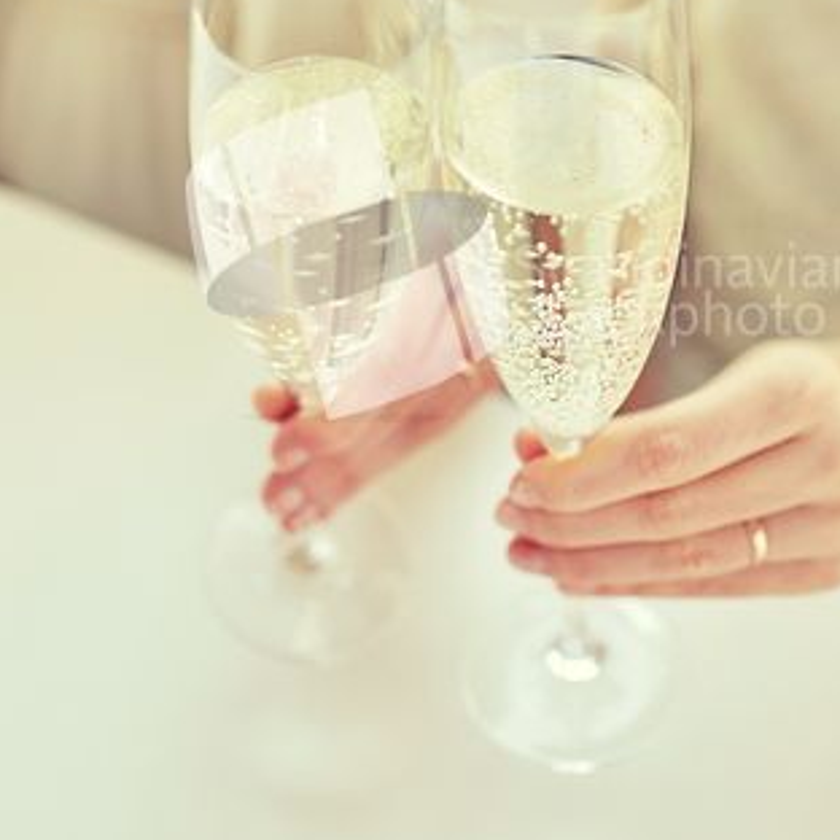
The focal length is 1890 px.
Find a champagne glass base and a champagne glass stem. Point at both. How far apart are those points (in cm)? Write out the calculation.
Champagne glass base: at (564, 695), depth ≈ 54.5 cm
Champagne glass stem: at (577, 620), depth ≈ 56.0 cm
Gap in the image plane ≈ 1.9 cm
Depth gap = 56.0 - 54.5 = 1.5 cm
Distance = sqrt(gap in the image plane^2 + depth gap^2) = sqrt(1.9^2 + 1.5^2) = 2.4 cm
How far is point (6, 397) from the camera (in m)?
0.587
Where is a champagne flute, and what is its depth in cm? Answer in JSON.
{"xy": [566, 267], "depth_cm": 43.0}
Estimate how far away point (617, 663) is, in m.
0.549
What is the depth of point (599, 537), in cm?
51.4
